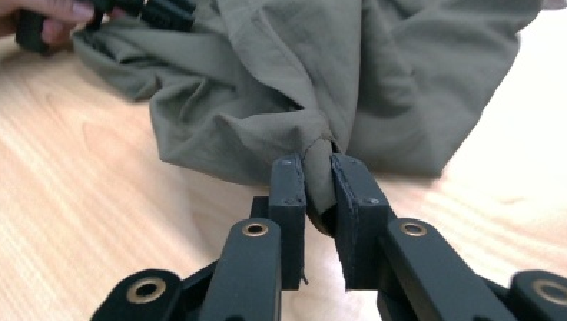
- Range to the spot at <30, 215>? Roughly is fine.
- About 20 cm.
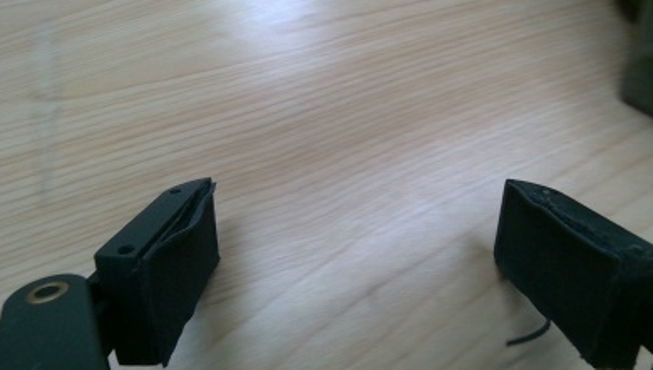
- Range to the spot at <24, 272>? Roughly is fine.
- About 10 cm.
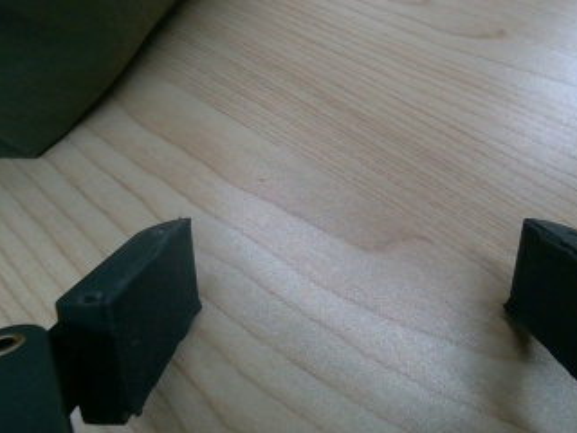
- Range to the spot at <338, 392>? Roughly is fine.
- About 9 cm.
